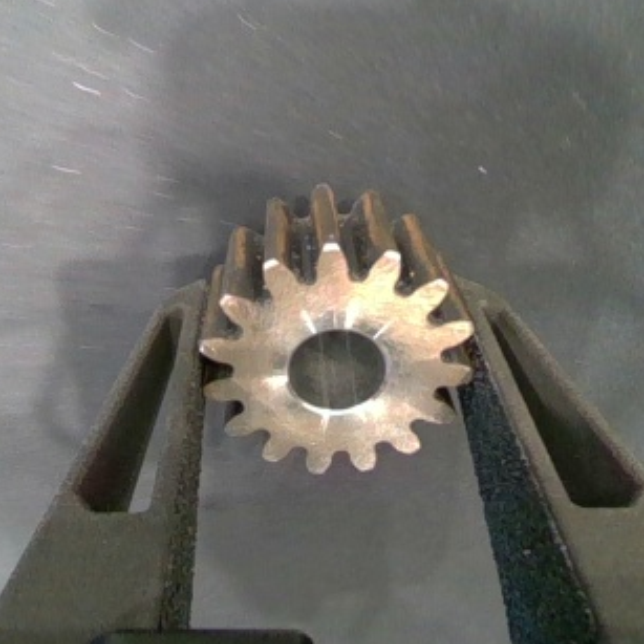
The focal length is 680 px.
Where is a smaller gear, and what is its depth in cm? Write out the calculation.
Location: (332, 366)
Edges: (312, 470), (367, 196)
Span in the image = √((367 - 312)² + (470 - 196)²) = 279 px
Physical span ≈ 4.7 cm
Depth = focal length × physical span / span in the image = 680 × 4.7 / 279 = 11.5 cm
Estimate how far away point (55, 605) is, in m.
0.066
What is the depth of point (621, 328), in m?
0.135
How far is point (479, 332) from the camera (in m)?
0.103
